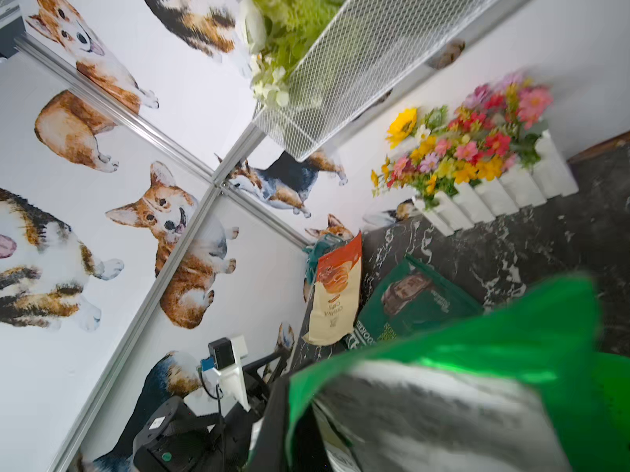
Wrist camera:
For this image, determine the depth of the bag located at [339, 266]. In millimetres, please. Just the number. 793
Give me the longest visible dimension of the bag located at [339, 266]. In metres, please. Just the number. 0.290
